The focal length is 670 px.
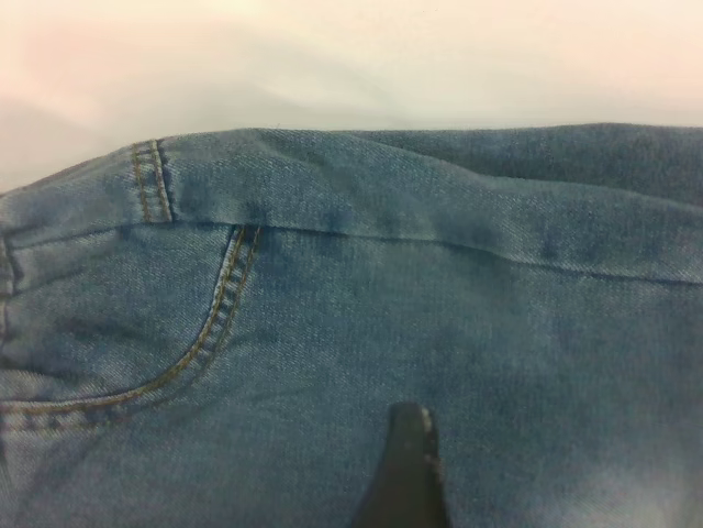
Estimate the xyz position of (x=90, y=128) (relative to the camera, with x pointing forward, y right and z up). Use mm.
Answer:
(277, -105, 58)

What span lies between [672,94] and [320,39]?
13.6 centimetres

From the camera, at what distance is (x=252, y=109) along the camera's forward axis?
0.886ft

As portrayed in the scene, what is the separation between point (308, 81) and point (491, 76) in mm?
72

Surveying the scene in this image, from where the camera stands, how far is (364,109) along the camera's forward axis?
0.868 ft

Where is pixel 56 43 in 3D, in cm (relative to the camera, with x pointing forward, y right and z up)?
(28.2, -12.1, 9.5)

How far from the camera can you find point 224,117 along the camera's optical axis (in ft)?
0.889

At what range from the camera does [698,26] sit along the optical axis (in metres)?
0.251

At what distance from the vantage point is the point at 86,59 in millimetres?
279

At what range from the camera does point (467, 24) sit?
0.859 ft

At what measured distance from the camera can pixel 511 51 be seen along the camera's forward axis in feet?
0.850

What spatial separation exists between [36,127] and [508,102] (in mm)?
193

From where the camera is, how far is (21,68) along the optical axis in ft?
0.929

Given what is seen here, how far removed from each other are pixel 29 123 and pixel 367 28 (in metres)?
0.146

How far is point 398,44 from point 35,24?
153mm

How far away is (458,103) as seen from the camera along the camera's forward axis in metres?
0.260

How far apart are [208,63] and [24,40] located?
81 millimetres

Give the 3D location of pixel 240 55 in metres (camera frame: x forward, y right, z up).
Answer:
(0.272, -0.043, 0.087)
